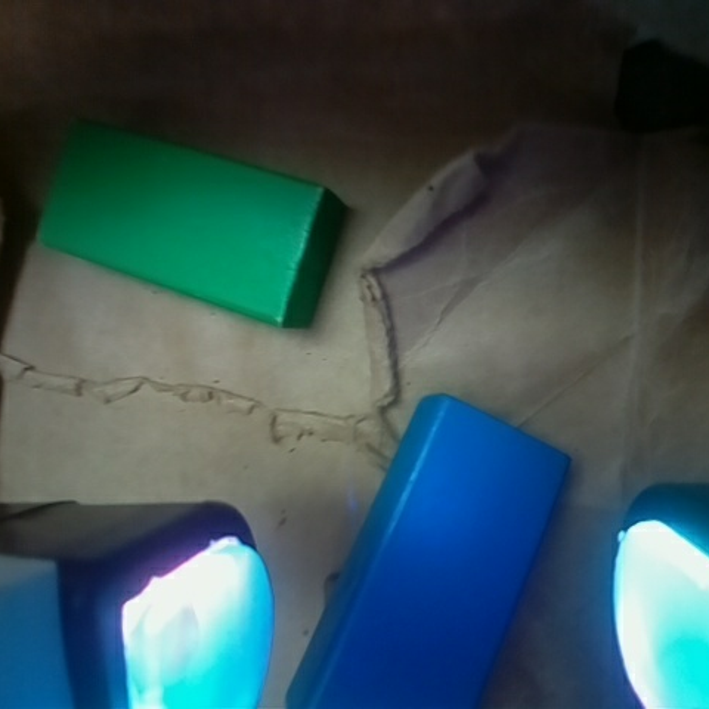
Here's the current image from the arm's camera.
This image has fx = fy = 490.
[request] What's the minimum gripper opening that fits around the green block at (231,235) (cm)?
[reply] Around 2.9cm.
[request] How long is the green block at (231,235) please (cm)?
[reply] Around 6.3cm.
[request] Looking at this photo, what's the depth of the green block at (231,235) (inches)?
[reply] Around 3.8in.
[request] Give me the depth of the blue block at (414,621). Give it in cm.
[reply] Around 8.3cm.
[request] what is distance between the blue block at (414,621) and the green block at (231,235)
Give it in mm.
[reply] Around 80mm.
